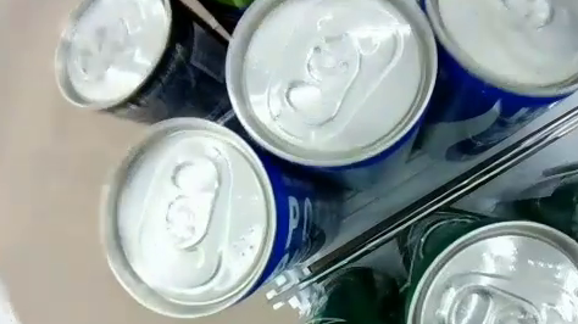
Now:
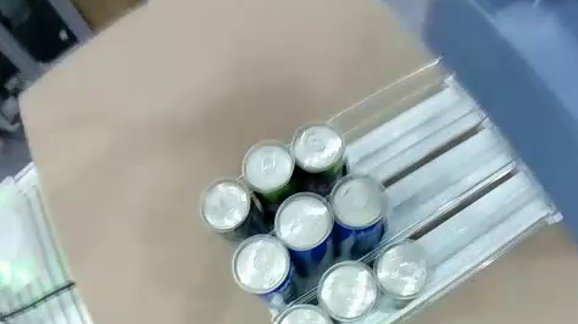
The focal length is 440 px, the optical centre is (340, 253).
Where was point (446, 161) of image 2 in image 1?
out of view
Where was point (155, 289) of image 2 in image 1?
[70, 214]
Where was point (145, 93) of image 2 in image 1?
out of view
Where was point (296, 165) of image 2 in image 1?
out of view
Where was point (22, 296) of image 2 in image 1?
out of view
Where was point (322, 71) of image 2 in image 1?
out of view
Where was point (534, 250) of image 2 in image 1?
out of view
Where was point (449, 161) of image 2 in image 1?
out of view
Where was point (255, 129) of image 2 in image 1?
out of view
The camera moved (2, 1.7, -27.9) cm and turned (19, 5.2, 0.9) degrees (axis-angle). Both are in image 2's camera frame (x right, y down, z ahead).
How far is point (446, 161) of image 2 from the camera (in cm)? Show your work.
Same point in image 1: out of view, so can't triangulate
Depth ~ 54.3 cm
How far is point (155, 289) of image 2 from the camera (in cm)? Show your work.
Same point in image 1: (70, 214)
Lens distortion: too large to triangulate
Depth ~ 52.5 cm
